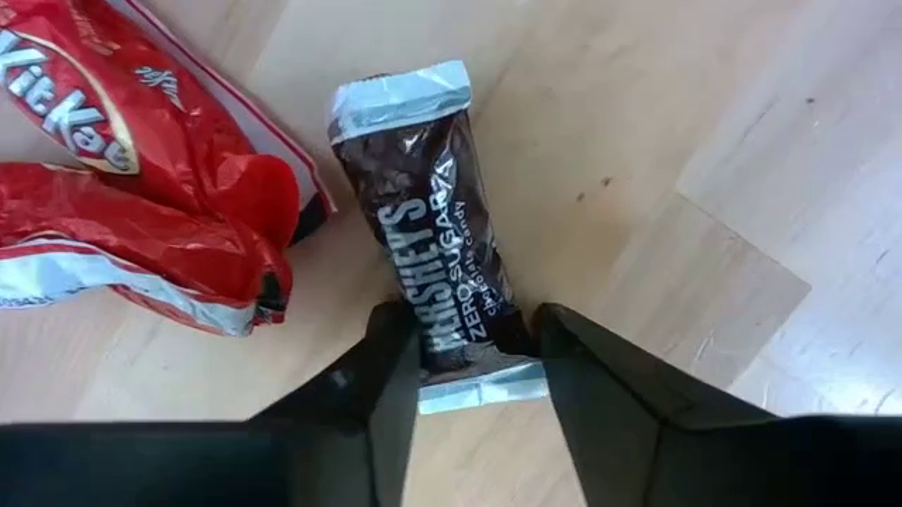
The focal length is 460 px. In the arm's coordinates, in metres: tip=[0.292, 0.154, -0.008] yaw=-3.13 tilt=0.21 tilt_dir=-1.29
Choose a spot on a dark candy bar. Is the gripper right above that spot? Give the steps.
Dark candy bar: pixel (430, 227)
Going straight down, the gripper lands at: (493, 330)
Error right in the picture ≈ -0.013 m
Error up in the picture ≈ 0.026 m
Picture right, in the arm's axes = (cos(yaw), sin(yaw)) = (cos(-3.13), sin(-3.13)) = (-1.000, -0.012)
Picture up, in the arm's axes = (-sin(yaw), cos(yaw)) = (0.012, -1.000)
Move = error right × picture right + error up × picture up = -0.013 × (-1.000, -0.012) + 0.026 × (0.012, -1.000) = (0.013, -0.026) m
Goal = tip + move = (0.292, 0.154) + (0.013, -0.026) = (0.305, 0.128) m
Length of the move = √(0.013² + (-0.026)²) = 0.029 m
Lined up (within 0.02 m)? 0.029 ≥ 0.02, so no
